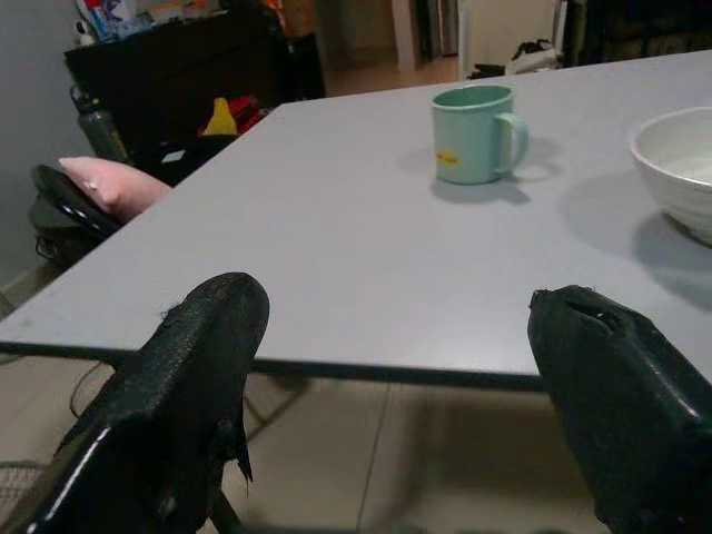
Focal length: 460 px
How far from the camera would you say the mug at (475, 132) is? 41.2 cm, roughly.
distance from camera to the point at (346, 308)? Looks like 32.2 cm.
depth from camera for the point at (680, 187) Somewhere near 26.9 cm.
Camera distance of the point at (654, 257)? Roughly 30.7 cm from the viewpoint.
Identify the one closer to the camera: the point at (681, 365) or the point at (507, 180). The point at (681, 365) is nearer the lens.
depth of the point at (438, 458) 91.7 cm from the camera.
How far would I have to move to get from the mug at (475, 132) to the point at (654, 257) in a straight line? I get 18.3 cm.
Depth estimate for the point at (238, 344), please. Depth: 8.4 cm.
